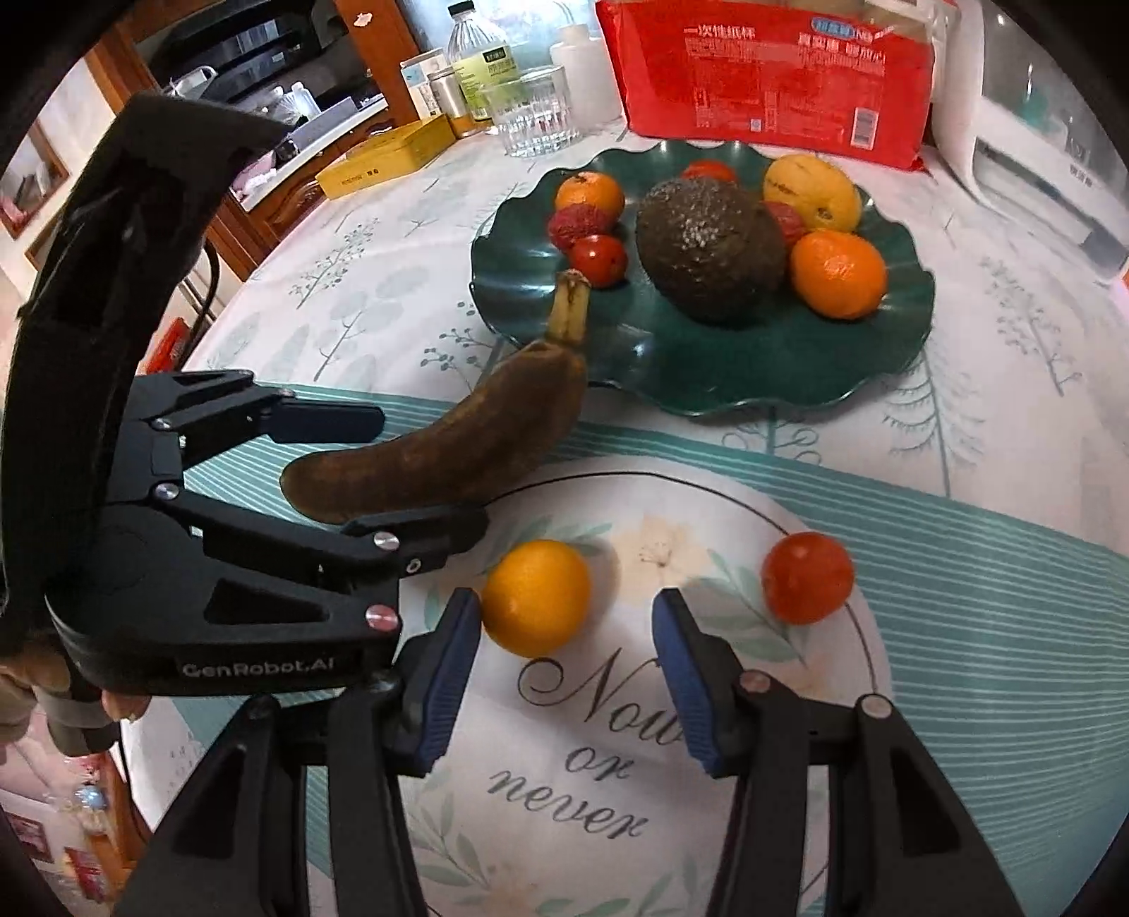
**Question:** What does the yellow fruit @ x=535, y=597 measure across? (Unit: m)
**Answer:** 0.029

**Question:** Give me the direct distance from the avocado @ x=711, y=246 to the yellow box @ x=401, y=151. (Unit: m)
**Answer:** 0.452

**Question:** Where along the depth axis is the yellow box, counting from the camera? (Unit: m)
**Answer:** 0.363

